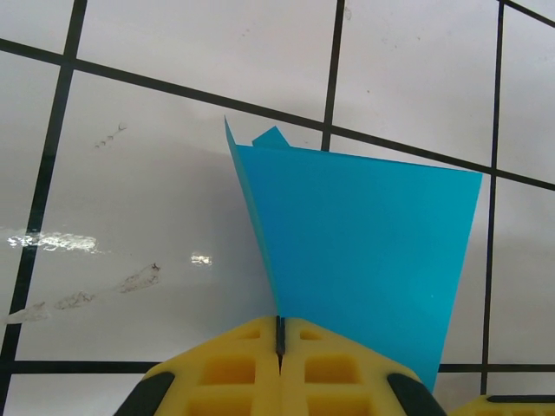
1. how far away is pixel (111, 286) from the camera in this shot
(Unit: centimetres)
11.6 cm
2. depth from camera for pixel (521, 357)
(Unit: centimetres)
17.8 cm
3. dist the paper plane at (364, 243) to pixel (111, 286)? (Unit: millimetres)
86 mm
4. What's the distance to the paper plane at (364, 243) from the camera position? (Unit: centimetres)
11.3 cm
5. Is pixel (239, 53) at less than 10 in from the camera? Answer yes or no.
yes
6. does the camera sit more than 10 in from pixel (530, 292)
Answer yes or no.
no
